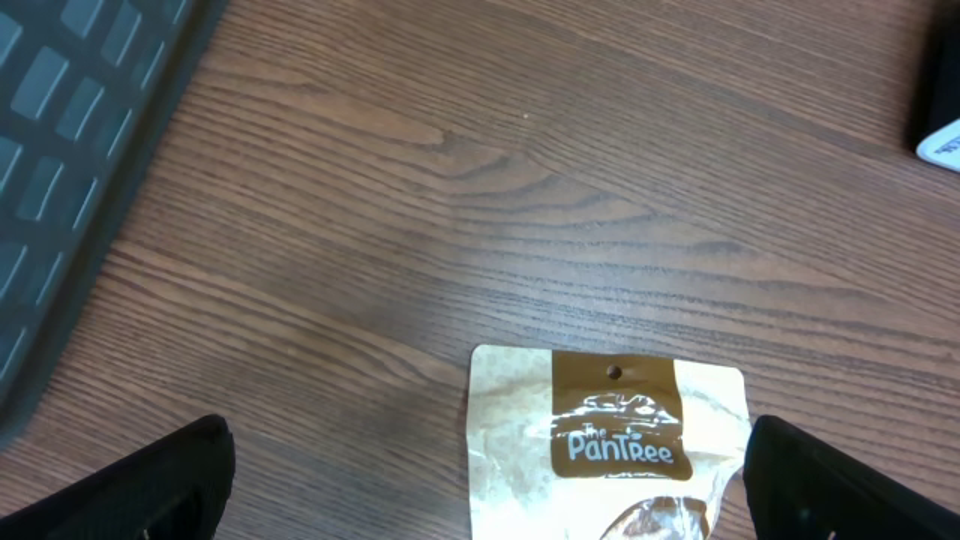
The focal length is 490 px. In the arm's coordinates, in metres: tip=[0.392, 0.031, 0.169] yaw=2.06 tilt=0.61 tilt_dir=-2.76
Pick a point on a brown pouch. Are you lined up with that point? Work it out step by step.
Brown pouch: at (608, 435)
Going straight down, the gripper lands at: (455, 378)
Error right in the image ≈ 0.078 m
Error up in the image ≈ -0.027 m
Image right, in the arm's axes = (cos(yaw), sin(yaw)) = (cos(2.06), sin(2.06)) = (-0.470, 0.883)
Image up, in the arm's axes = (-sin(yaw), cos(yaw)) = (-0.883, -0.470)
Move = error right × image right + error up × image up = 0.078 × (-0.470, 0.883) + (-0.027) × (-0.883, -0.470) = (-0.013, 0.082) m
Goal = tip + move = (0.392, 0.031) + (-0.013, 0.082) = (0.379, 0.113) m
Length of the move = √((-0.013)² + 0.082²) = 0.083 m
Lined up (within 0.02 m)? 0.083 ≥ 0.02, so no
